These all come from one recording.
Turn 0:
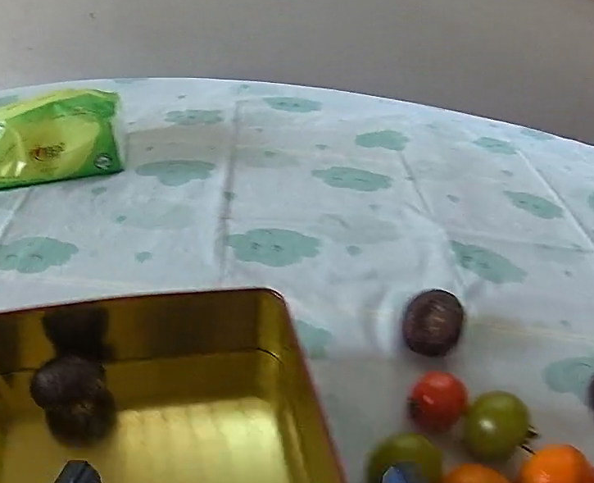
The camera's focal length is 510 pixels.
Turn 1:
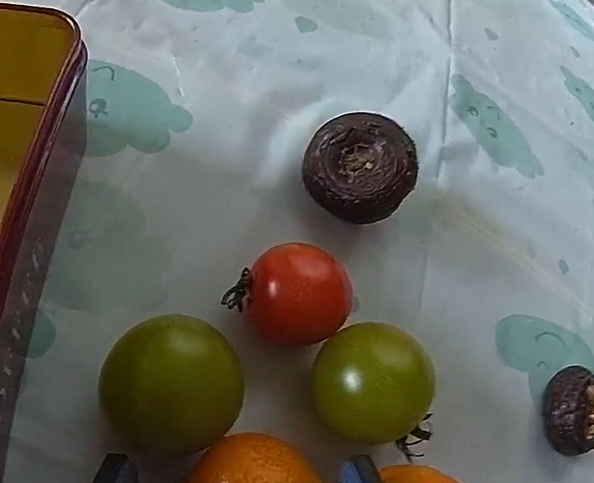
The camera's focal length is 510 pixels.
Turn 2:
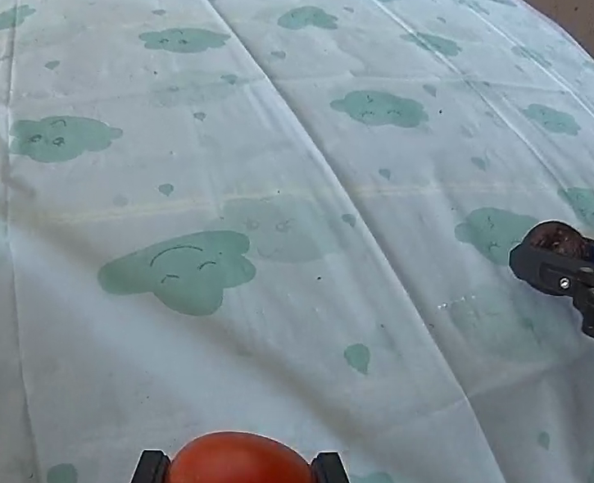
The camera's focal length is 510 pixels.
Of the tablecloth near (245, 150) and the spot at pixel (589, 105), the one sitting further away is the spot at pixel (589, 105).
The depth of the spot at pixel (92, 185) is twenty-four centimetres.
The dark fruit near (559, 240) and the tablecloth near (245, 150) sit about eighteen centimetres from each other.
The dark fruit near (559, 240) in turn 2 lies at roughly twenty-four centimetres from the camera.
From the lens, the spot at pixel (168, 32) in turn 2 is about thirty-seven centimetres away.
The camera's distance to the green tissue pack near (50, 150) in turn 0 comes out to forty-one centimetres.
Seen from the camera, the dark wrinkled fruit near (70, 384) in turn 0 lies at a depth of twenty-two centimetres.
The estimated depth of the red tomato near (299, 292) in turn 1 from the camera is fourteen centimetres.
